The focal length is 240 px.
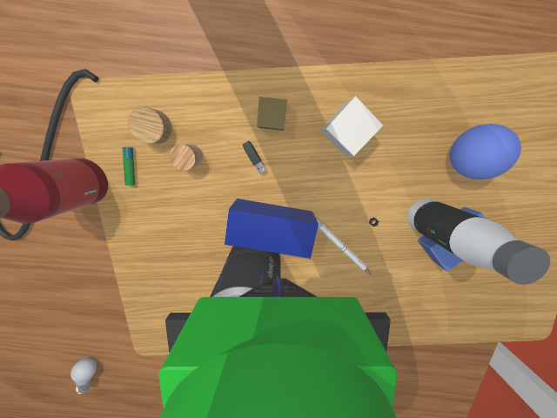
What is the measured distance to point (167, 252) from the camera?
0.315m

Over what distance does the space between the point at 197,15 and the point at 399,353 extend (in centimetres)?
50.0

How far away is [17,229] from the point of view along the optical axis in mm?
308

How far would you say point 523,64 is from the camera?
10.13 inches

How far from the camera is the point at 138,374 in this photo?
369mm

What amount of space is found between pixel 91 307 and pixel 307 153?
362mm

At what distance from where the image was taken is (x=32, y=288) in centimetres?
33.0

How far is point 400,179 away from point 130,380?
48.6 cm

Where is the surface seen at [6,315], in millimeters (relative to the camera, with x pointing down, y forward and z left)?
(151, 342, 385)

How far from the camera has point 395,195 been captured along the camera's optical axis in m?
0.295

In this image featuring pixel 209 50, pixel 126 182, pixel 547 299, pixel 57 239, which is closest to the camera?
pixel 209 50

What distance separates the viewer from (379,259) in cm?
31.7

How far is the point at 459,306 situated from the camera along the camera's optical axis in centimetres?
33.6

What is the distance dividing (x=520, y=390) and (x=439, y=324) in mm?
1190

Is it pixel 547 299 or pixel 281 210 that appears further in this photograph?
pixel 547 299

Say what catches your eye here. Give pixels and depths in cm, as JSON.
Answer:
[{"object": "cylinder", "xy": [186, 157], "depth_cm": 25.5}, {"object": "plug", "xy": [253, 156], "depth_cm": 27.2}, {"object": "nut", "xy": [375, 224], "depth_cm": 30.1}, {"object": "bottle", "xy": [479, 241], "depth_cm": 20.0}, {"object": "pencil", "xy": [343, 247], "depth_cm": 30.4}, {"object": "block", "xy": [271, 228], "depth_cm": 25.3}]

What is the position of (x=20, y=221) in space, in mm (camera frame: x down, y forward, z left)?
(11, 217, 232)

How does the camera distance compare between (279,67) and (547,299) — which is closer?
(279,67)
